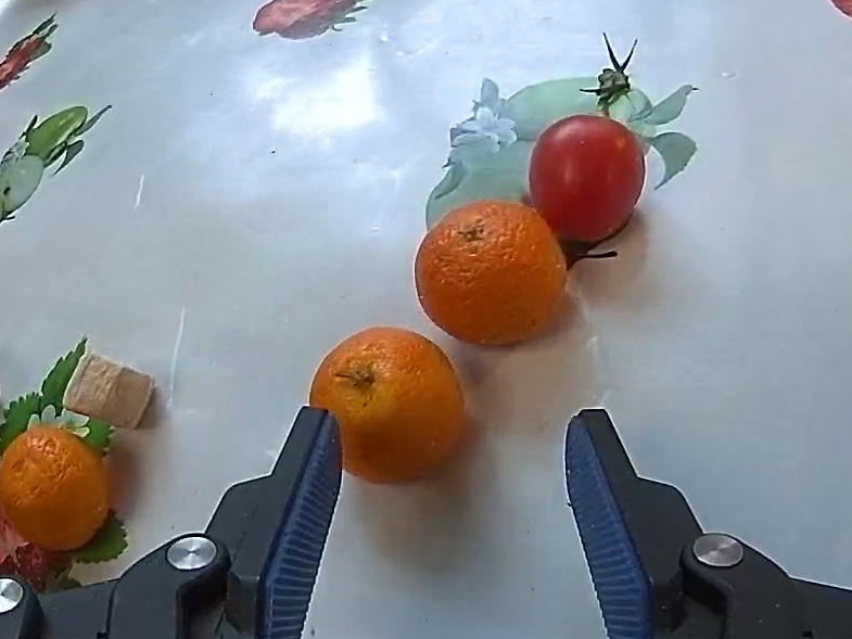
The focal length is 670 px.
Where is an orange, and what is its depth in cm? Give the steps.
Location: (392, 390)
Edge pixels: (355, 334), (427, 473)
Size in the image = sqrt((427 - 355)**2 + (473 - 334)**2) = 157 px
Real size ~ 3.5 cm
Depth = focal length * real size / size in the image = 670 * 3.5 / 157 = 14.9 cm
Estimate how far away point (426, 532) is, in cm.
14.4
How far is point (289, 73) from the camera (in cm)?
27.2
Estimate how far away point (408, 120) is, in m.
0.232
